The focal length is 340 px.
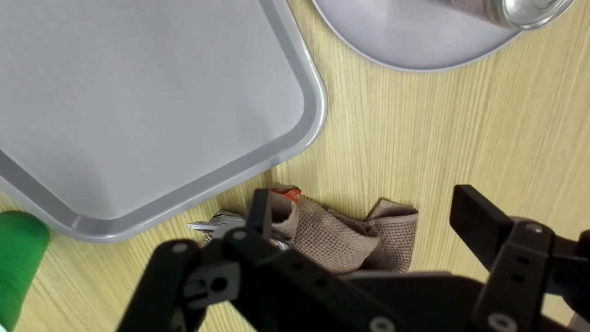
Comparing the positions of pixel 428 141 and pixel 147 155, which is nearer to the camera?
pixel 147 155

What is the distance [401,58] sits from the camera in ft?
1.028

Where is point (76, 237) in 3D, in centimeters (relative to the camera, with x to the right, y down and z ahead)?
(-23.0, 7.8, 34.8)

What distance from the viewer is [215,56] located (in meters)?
0.291

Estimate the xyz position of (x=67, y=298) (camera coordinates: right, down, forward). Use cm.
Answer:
(-28.2, 16.7, 41.3)

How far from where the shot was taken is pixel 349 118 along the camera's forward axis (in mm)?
348

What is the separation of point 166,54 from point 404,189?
299 millimetres

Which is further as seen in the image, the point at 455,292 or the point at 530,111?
the point at 530,111

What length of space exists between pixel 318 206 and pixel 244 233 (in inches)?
11.13

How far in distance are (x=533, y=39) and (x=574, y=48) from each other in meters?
0.054

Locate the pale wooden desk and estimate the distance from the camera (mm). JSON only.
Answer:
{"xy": [392, 138], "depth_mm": 369}

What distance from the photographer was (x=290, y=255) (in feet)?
0.313

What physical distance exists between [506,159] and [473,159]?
0.046 m

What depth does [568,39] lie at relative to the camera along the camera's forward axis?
343mm

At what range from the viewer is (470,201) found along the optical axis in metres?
0.142

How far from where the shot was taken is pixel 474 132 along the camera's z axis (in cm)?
38.4

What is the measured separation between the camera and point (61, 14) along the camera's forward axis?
257 mm

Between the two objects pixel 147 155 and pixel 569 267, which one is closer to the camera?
pixel 569 267
